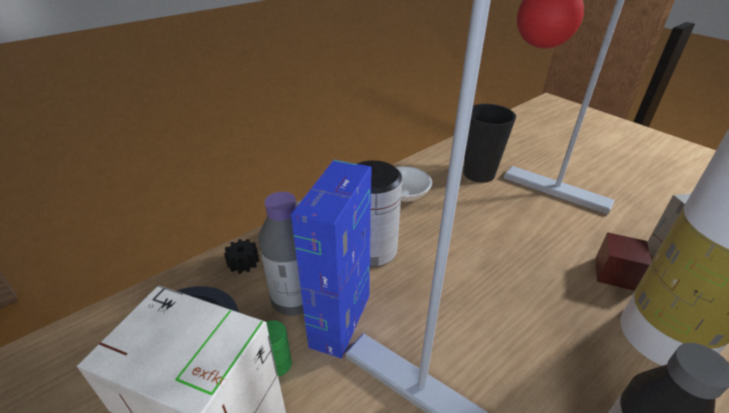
the bottle at (280, 255) camera range: 42.4 cm.
estimated depth of the gear at (241, 255): 52.5 cm.
the cup at (487, 140) z-depth: 63.7 cm.
more distant: pixel (621, 20) or pixel (251, 89): Pixel (251, 89).
pixel (168, 389) z distance from camera: 23.5 cm.
proximity winner pixel (633, 410) vs pixel (321, 276): Pixel (633, 410).
